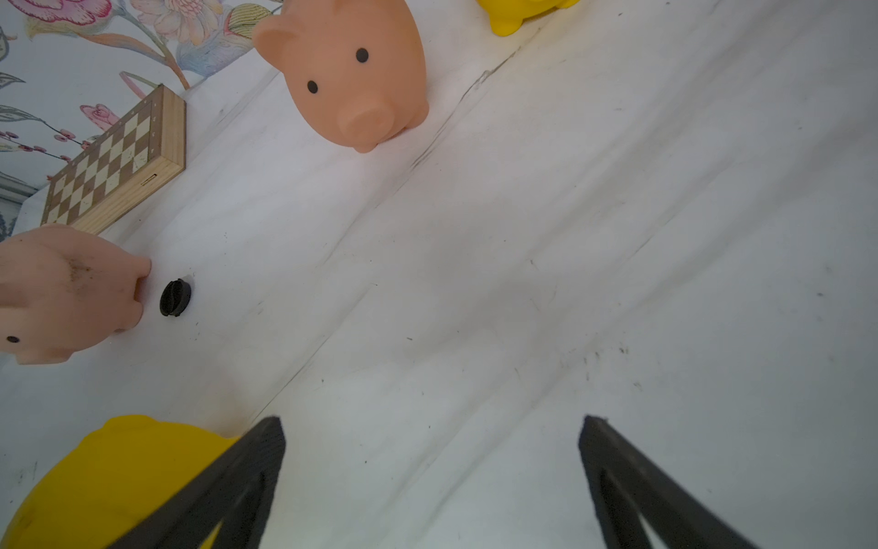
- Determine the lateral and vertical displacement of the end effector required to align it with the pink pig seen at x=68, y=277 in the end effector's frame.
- Left by 320 millimetres, down by 44 millimetres.
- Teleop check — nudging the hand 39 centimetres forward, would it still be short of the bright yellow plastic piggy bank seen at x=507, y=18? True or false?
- False.
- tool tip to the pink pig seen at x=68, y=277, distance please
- About 366 millimetres.
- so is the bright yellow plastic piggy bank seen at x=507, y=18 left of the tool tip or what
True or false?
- False.
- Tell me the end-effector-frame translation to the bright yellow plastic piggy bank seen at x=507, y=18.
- Right by 58 millimetres, up by 139 millimetres, forward by 225 millimetres.
